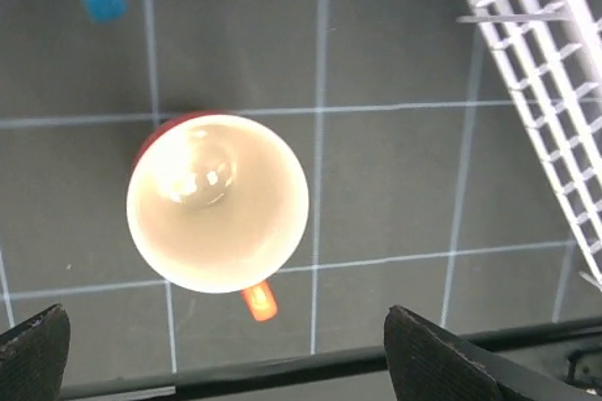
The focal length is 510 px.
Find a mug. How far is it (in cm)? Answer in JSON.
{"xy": [218, 204], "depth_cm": 33.2}
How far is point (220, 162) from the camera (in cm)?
32.8
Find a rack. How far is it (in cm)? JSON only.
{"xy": [589, 139], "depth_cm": 31.2}
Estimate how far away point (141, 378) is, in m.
0.369
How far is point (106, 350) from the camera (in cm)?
35.7
